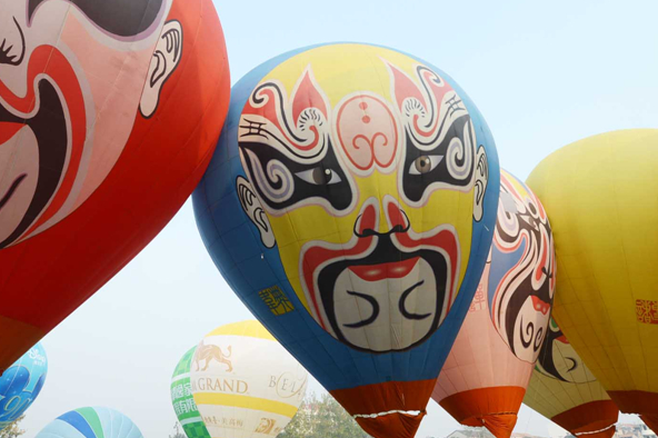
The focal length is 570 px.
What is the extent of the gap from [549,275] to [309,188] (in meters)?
8.70

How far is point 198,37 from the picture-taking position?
9.35 m

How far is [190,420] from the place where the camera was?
25.8m

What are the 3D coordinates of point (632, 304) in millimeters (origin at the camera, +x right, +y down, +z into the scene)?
(8198, 2287, 16552)

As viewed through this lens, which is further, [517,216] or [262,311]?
[517,216]

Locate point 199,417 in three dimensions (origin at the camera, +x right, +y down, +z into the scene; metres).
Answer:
(-5.68, 8.65, 24.91)

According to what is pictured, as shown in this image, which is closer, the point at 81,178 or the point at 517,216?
the point at 81,178

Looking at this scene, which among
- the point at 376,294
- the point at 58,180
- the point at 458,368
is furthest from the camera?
the point at 458,368

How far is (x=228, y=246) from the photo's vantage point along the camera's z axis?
42.1ft

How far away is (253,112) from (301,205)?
2.28m

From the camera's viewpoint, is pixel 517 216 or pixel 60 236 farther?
pixel 517 216

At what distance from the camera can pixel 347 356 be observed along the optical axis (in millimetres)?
12097

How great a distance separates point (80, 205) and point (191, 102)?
253cm

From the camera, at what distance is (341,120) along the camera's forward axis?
458 inches

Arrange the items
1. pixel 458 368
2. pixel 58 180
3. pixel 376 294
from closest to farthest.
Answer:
pixel 58 180, pixel 376 294, pixel 458 368

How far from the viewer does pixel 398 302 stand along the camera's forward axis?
11745mm

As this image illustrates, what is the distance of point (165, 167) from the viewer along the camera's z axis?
362 inches

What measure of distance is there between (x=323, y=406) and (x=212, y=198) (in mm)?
70759

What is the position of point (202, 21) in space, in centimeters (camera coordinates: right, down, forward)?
(-217, -339, 957)

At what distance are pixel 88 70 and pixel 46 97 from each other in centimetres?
72

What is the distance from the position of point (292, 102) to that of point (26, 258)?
6202mm

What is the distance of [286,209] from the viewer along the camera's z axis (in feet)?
38.4

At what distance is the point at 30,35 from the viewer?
7291mm
